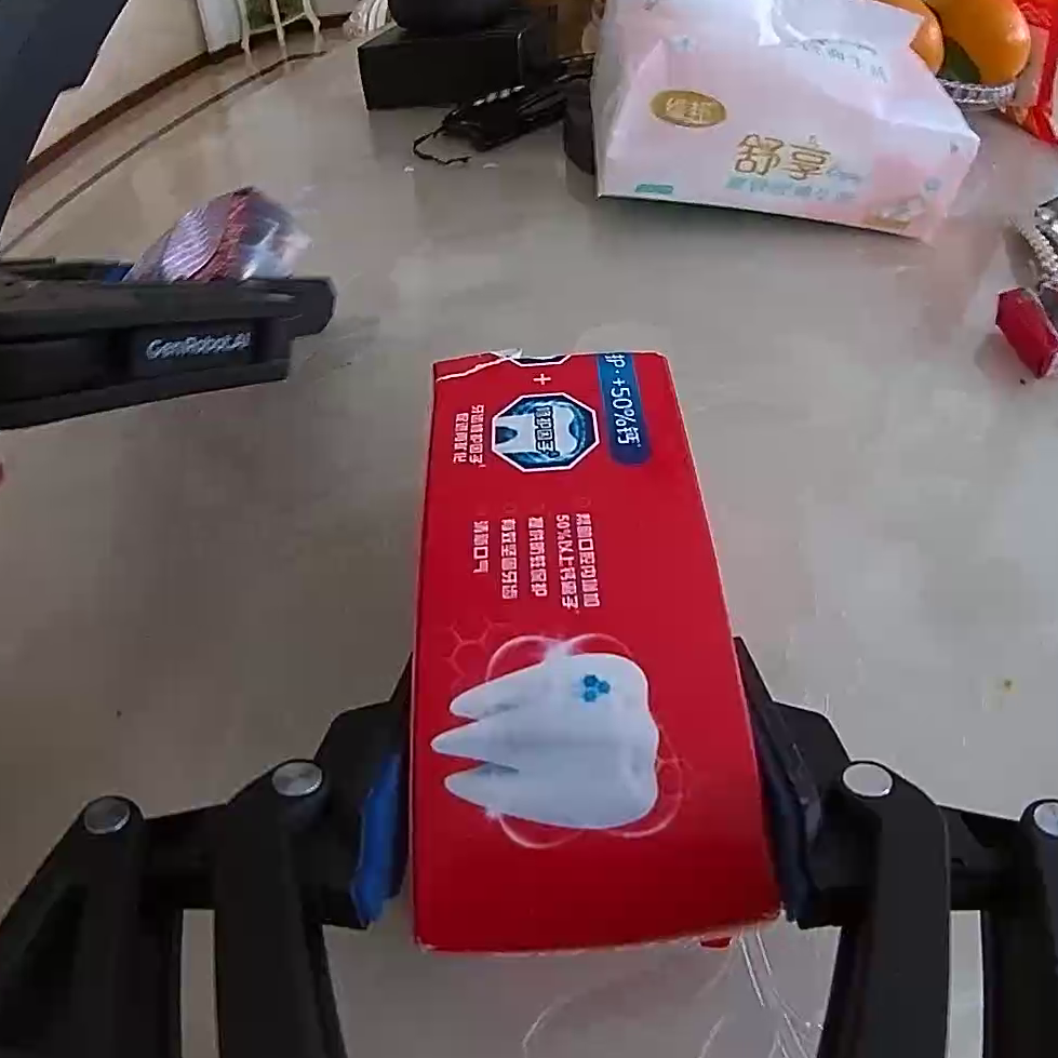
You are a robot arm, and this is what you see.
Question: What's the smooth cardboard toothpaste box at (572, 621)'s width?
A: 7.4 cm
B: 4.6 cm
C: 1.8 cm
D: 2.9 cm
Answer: B

